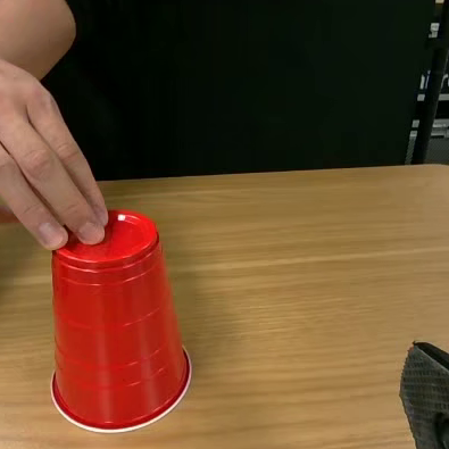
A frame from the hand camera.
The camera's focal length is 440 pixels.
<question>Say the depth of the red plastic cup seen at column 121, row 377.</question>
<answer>0.261 meters</answer>
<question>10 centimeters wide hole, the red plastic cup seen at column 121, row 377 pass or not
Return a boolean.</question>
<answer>True</answer>
